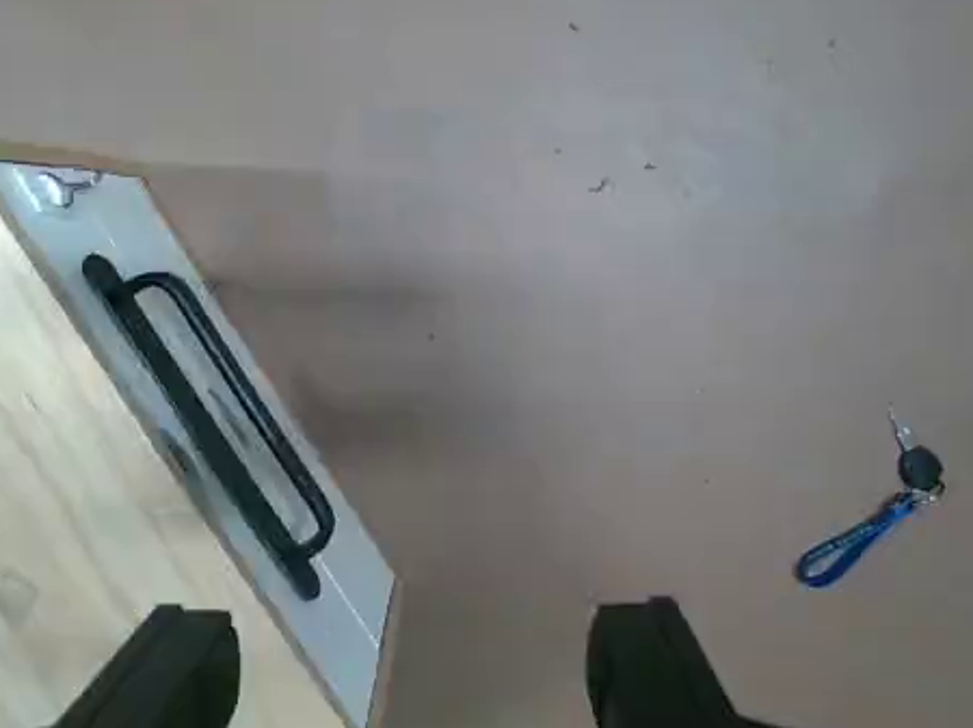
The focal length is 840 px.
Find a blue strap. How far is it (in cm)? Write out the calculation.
Position in the image: (816, 567)
Opposite edges: (803, 582), (906, 492)
Span in the image = sqrt((906 - 803)**2 + (582 - 492)**2) = 137 px
Actual span ~ 9.7 cm
Depth = focal length * actual span / span in the image = 840 * 9.7 / 137 = 59.5 cm
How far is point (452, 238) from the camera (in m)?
0.563
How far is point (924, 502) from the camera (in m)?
0.593
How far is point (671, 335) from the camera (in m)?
0.573
